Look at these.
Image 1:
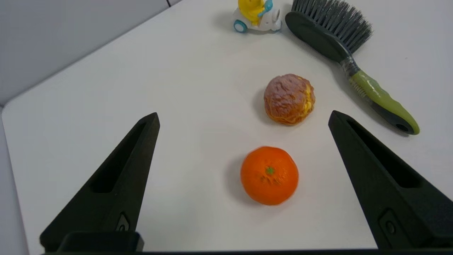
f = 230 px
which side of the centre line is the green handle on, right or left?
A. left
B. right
B

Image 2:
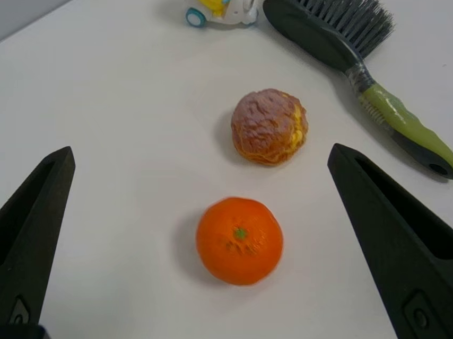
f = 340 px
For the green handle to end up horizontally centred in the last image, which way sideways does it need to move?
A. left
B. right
A

